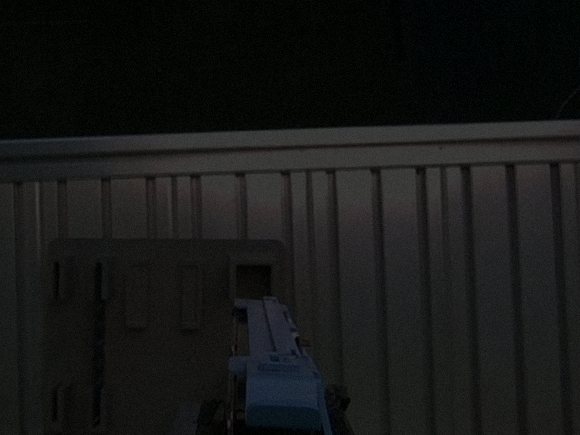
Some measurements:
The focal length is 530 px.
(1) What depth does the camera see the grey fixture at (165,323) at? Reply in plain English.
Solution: In this image, the depth of the grey fixture at (165,323) is roughly 45.1 cm.
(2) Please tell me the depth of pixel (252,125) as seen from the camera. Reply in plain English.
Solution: The range from the camera to pixel (252,125) is 126.7 cm.
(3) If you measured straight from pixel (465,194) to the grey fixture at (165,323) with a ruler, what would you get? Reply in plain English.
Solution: Pixel (465,194) and the grey fixture at (165,323) are 28.6 cm apart.
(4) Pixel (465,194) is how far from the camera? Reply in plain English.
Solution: Pixel (465,194) lies at roughly 48.7 cm from the camera.
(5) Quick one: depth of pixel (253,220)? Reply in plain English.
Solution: Relative to the camera, pixel (253,220) sits at a depth of 46.8 cm.
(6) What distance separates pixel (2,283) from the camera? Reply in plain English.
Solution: From the viewpoint of this photo, pixel (2,283) is 44.5 cm away.
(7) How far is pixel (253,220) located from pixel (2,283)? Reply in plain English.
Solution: Measured point to point, pixel (253,220) and pixel (2,283) are 22.9 cm apart.
